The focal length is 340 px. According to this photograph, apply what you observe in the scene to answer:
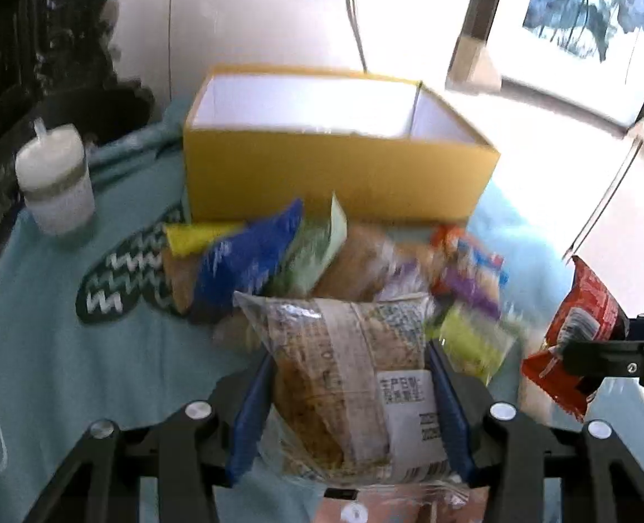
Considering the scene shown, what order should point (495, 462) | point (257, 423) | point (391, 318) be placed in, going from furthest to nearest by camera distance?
point (391, 318) > point (257, 423) > point (495, 462)

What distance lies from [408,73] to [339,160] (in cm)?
33.3

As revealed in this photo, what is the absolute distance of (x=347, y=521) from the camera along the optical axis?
0.566ft

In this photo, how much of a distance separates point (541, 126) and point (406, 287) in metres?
0.640

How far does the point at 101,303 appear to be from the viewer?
26.4cm

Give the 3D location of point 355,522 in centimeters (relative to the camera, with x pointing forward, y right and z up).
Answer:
(17.2, 1.8, -16.7)

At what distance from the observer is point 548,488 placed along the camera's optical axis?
179 millimetres

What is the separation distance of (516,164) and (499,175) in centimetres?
5.4

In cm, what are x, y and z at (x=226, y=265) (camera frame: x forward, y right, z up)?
(21.6, -6.2, -0.3)

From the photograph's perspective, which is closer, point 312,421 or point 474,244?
point 312,421

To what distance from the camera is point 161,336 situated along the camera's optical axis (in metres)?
0.253

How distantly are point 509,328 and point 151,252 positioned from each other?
0.359 m

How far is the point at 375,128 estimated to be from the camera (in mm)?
515

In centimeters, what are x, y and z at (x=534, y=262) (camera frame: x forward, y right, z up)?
(37.1, 26.6, -0.2)

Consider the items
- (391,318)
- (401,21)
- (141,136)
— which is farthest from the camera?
(401,21)

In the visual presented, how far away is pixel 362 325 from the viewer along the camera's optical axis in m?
0.100

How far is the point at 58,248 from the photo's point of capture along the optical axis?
0.960ft

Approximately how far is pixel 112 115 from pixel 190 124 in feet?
0.762

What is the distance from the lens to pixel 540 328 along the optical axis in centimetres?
29.8

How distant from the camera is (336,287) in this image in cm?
27.5

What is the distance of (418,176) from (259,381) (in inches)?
11.39

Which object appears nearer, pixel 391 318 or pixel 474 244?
pixel 391 318

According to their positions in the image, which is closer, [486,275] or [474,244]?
[486,275]
